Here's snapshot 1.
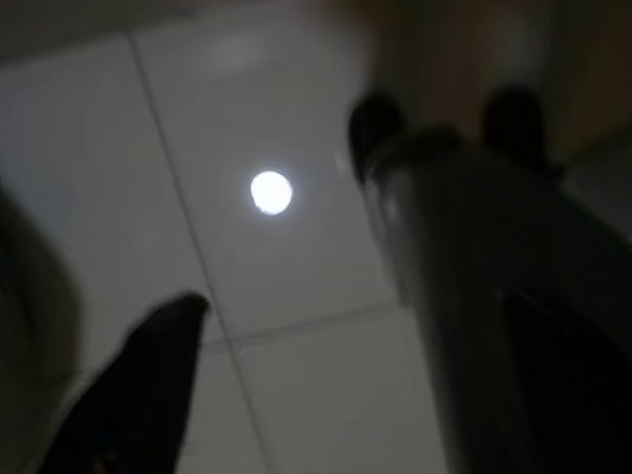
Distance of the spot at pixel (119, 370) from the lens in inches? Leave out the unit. 3.2
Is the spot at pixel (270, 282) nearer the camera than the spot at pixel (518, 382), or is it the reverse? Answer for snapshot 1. spot at pixel (518, 382)
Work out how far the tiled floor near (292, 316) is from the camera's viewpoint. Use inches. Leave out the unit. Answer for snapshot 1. 26.1
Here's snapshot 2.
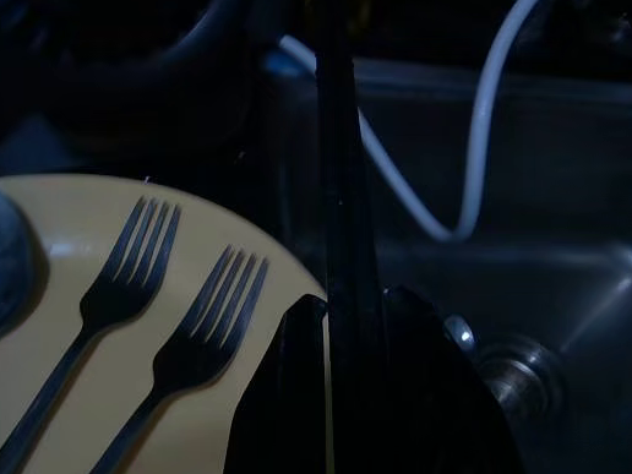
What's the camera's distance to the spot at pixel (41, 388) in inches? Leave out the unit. 6.2
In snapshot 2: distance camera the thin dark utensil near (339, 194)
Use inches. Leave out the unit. 4.5
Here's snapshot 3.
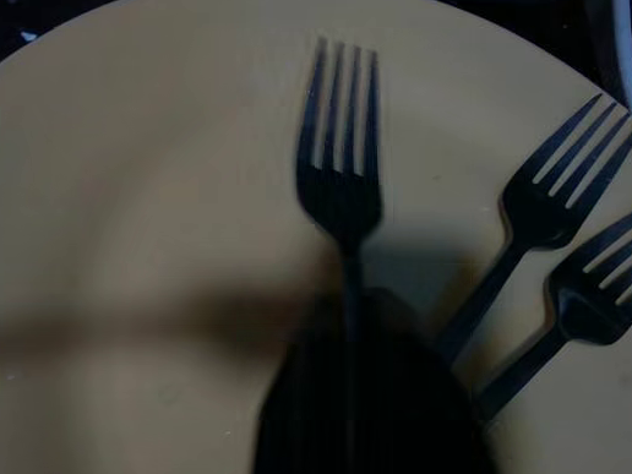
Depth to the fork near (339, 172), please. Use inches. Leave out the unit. 4.6
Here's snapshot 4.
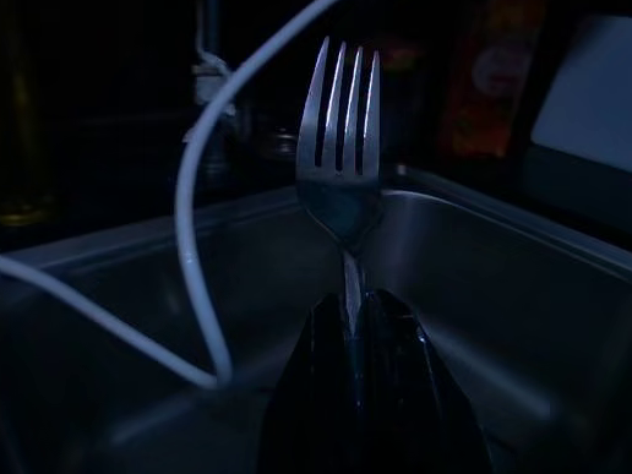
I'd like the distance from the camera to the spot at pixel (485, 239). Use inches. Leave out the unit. 22.8
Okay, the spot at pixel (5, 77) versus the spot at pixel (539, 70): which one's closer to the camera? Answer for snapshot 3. spot at pixel (5, 77)
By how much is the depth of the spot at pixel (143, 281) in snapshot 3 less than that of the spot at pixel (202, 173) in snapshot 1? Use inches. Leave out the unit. 19.6
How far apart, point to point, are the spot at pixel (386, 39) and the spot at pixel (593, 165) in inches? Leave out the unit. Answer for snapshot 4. 13.7
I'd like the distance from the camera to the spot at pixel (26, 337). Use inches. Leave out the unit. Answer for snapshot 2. 6.7
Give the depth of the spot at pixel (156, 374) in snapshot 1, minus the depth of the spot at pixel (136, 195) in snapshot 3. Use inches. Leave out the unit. -1.4
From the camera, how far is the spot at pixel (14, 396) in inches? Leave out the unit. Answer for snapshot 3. 3.7
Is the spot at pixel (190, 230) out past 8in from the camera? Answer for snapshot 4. yes
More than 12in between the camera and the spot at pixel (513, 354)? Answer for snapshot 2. yes
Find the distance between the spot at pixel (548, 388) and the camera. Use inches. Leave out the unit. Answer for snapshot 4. 21.8
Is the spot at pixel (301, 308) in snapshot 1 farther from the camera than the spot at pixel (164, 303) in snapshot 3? yes
